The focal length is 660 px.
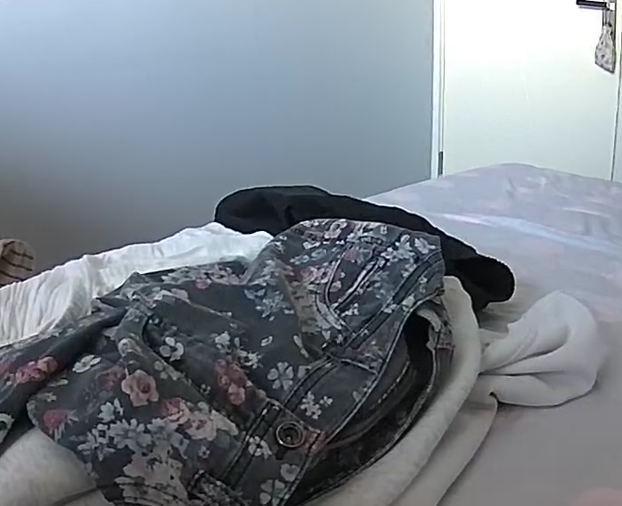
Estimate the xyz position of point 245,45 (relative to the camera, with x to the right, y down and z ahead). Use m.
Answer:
(-0.195, -0.632, 1.970)

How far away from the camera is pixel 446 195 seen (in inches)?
52.30

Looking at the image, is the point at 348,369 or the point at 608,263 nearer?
the point at 348,369

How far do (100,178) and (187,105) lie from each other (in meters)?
0.330

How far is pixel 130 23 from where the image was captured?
167.2cm

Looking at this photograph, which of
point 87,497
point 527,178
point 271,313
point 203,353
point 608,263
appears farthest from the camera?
point 527,178

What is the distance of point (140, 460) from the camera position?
0.323m

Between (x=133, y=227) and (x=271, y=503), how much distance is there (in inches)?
61.71

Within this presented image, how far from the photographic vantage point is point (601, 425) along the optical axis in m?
0.514

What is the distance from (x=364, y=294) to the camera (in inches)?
19.70

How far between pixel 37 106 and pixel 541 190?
1179 millimetres

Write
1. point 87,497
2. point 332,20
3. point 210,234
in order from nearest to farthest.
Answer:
point 87,497 < point 210,234 < point 332,20

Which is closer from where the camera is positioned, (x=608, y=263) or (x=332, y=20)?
(x=608, y=263)

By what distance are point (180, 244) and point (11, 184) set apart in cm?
108.1

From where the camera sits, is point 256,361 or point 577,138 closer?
point 256,361

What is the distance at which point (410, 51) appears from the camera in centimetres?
257.2

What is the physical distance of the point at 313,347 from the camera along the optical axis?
448mm

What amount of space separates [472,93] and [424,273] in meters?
2.332

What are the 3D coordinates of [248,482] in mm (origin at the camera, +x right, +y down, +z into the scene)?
(-34, 120, 341)

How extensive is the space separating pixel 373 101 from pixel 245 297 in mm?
2106

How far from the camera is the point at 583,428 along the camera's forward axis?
1.674 feet

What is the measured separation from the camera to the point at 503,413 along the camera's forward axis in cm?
52.9

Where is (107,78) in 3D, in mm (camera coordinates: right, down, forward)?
(-518, -471, 1661)
